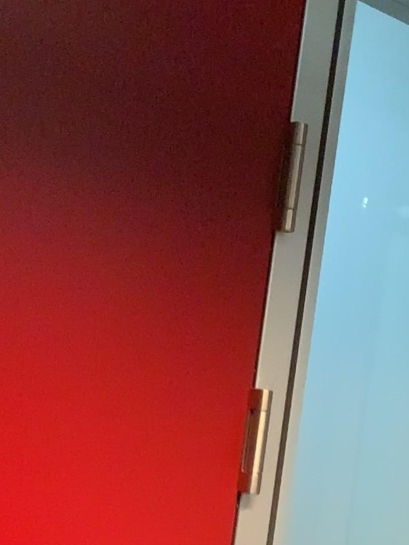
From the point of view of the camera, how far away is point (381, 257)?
135 cm

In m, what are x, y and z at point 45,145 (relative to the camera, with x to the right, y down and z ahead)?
(-0.15, -0.12, 0.92)

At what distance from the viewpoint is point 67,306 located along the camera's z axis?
0.94 m

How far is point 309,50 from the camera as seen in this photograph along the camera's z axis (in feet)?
3.65

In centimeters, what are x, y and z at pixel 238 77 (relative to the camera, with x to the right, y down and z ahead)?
(4, -21, 107)

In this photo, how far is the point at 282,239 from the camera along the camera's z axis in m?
1.10

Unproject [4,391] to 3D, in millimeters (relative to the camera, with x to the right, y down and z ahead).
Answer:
(-186, 112, 907)

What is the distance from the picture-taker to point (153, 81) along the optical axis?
100cm

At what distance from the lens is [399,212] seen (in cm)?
137

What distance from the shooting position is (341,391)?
1.30m

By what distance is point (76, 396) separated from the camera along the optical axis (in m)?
0.95

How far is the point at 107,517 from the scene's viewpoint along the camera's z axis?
38.5 inches
